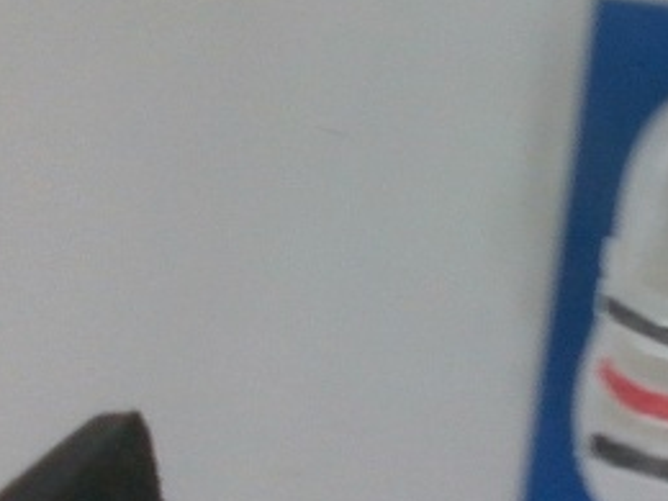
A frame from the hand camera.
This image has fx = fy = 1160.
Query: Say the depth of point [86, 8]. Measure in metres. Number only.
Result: 0.425
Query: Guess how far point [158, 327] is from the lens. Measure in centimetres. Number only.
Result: 41.5
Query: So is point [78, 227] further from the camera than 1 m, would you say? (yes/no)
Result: No.
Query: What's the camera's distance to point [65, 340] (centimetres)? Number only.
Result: 43.2
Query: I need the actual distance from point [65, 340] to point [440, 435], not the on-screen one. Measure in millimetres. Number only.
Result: 146
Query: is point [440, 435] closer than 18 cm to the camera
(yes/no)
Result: No.
